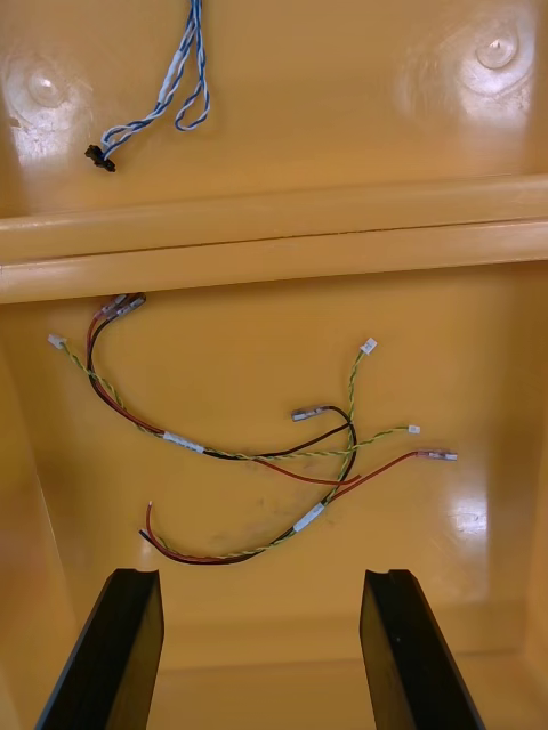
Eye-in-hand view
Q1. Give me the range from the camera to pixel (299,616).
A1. 11.7 inches from the camera.

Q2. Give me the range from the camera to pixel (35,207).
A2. 8.7 inches from the camera.

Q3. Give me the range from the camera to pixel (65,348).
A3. 9.5 inches from the camera.

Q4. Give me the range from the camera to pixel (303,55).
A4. 8.0 inches from the camera.

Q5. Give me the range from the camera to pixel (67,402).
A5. 9.9 inches from the camera.

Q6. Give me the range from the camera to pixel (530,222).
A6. 6.5 inches from the camera.

